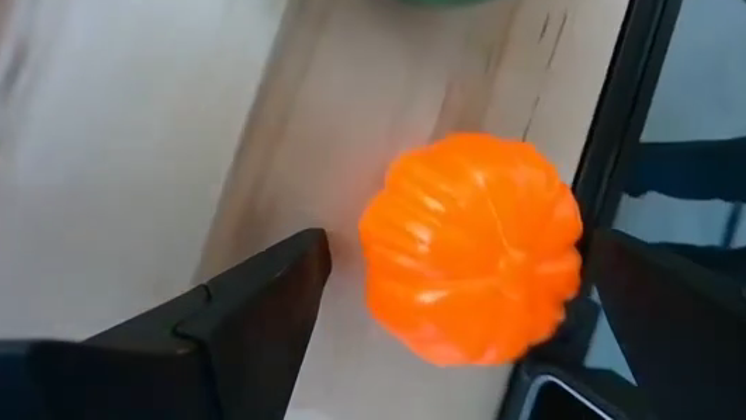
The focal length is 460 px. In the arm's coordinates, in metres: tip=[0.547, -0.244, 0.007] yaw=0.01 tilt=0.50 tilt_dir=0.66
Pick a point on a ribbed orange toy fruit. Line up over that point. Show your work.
Ribbed orange toy fruit: at (471, 222)
Going straight down, the gripper lands at: (468, 251)
Offset right in the picture ≈ -0.008 m
Offset up in the picture ≈ 0.010 m
Picture right, in the arm's axes = (cos(yaw), sin(yaw)) = (cos(0.01), sin(0.01)) = (1.000, 0.010)
Picture up, in the arm's axes = (-sin(yaw), cos(yaw)) = (-0.010, 1.000)
Move = offset right × picture right + offset up × picture up = -0.008 × (1.000, 0.010) + 0.010 × (-0.010, 1.000) = (-0.008, 0.010) m
Goal = tip + move = (0.547, -0.244) + (-0.008, 0.010) = (0.539, -0.234) m
Distance to move = √((-0.008)² + 0.010²) = 0.013 m
Lined up before moving (within 0.02 m)? 0.013 < 0.02, so yes
